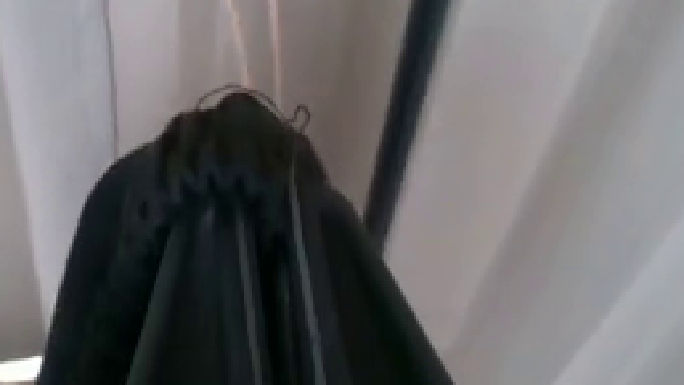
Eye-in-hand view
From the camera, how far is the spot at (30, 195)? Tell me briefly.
0.966 m from the camera.
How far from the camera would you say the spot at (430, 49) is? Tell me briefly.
0.478 m or so.
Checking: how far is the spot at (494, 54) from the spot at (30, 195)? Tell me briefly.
It's about 0.536 m.
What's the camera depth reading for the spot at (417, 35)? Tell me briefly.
0.472 m from the camera.
